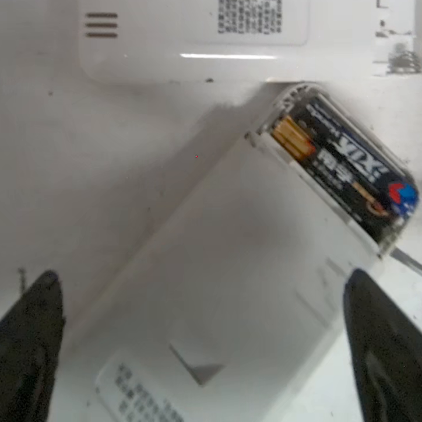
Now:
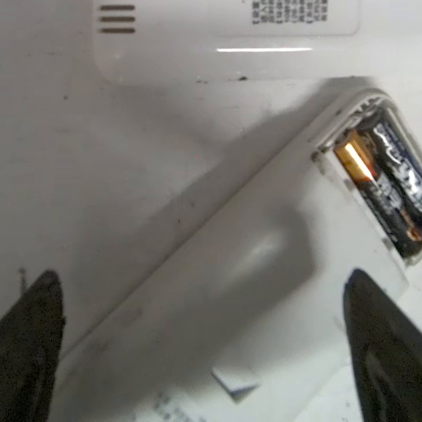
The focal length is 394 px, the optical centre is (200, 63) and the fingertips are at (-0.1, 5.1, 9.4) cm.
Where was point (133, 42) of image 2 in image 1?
[114, 46]
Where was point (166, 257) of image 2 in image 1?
[139, 244]
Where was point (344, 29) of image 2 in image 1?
[295, 40]
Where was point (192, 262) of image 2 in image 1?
[163, 249]
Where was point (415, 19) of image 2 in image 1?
[354, 34]
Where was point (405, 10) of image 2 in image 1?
[347, 26]
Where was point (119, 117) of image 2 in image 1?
[99, 113]
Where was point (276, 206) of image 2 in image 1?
[235, 192]
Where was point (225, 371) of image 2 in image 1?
[183, 345]
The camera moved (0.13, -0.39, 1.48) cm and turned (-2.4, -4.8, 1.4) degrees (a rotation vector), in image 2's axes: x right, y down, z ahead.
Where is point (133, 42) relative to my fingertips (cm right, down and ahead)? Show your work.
Same point in image 1: (114, 46)
Lens distortion: small
With the camera's turn undone = (114, 46) rotated by (2.4, 4.8, -1.4) degrees = (147, 31)
Disparity in x = 147 - 133 = 14 px
Pixels from centre = 147 - 200 = -53 px
Depth = (focal length * move right - pixels from centre * move ahead) / disparity = (394 * 0.13 - (-53) * 1.48) / 14 = (51.22 - (-78.44)) / 14 = 129.66 / 14 = 9.3 cm
Right of the camera = (x - centre x) * depth / focal length = (133 - 200) * 9.3 / 394 = -1.6 cm
Down from the camera = (y - centre y) * depth / focal length = (42 - 63) * 9.3 / 394 = -0.5 cm
From the fingertips = (right, down, depth) - fingertips = (-1.6, -0.5, 9.3) - (-0.1, 5.1, 9.4) = (-1.5, -5.6, -0.1) cm
Between the fingers? no
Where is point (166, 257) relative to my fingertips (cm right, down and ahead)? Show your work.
Same point in image 1: (139, 244)
Lens distortion: small
With the camera's turn undone = (139, 244) rotated by (2.4, 4.8, -1.4) degrees = (177, 224)
Disparity in y = 224 - 257 = -33 px
Pixels from centre = 224 - 63 = 161 px
Depth = (focal length * move down - pixels from centre * move ahead) / disparity = (394 * (-0.39) - 161 * 1.48) / (-33) = (-153.66 - 238.28) / (-33) = -391.94 / (-33) = 11.9 cm
Right of the camera ~ -1.0 cm
Down from the camera ~ 5.5 cm
From the fingertips = (right, down, depth) - fingertips = (-1.0, 5.5, 11.9) - (-0.1, 5.1, 9.4) = (-0.9, 0.4, 2.5) cm
Between the fingers? no
